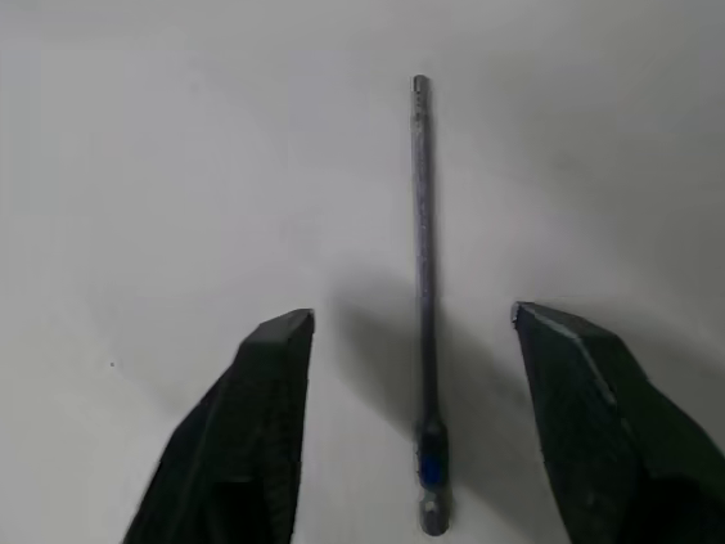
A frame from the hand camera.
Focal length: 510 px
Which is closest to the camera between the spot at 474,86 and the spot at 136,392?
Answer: The spot at 474,86.
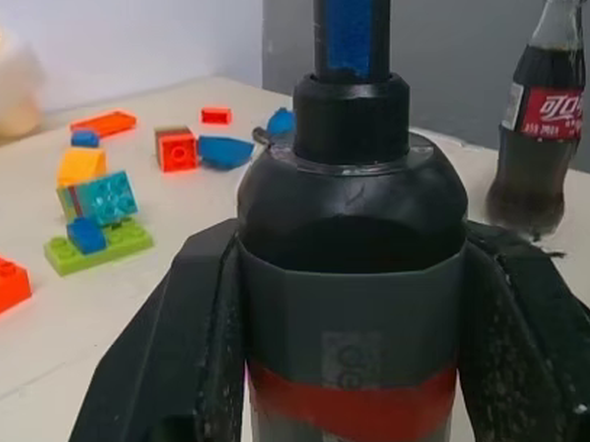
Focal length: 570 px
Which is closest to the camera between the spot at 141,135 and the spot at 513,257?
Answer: The spot at 513,257.
